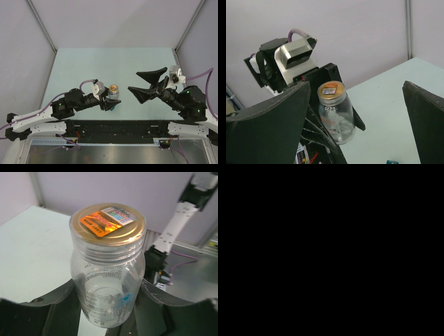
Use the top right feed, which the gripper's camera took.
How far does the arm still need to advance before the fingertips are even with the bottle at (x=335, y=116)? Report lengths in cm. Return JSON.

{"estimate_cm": 0.6}

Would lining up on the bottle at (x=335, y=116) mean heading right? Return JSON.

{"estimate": false}

